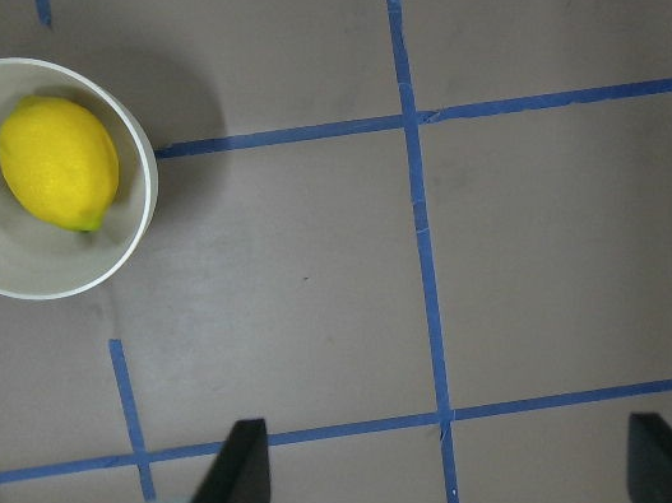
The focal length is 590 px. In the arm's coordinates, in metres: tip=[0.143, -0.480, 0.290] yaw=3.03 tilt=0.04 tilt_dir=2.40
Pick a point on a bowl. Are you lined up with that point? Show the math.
Bowl: at (38, 260)
Where the gripper would land: (406, 249)
Offset right in the image: about -0.256 m
Offset up in the image: about 0.004 m
Image right, in the arm's axes = (cos(yaw), sin(yaw)) = (cos(3.03), sin(3.03)) = (-0.994, 0.111)
Image up, in the arm's axes = (-sin(yaw), cos(yaw)) = (-0.111, -0.994)
Move = offset right * image right + offset up * image up = -0.256 * (-0.994, 0.111) + 0.004 * (-0.111, -0.994) = (0.254, -0.032) m
Goal = tip + move = (0.143, -0.480) + (0.254, -0.032) = (0.397, -0.512) m
Length of the move = sqrt(0.254^2 + (-0.032)^2) = 0.256 m
Lined up (within 0.02 m)? 0.256 >= 0.02, so no
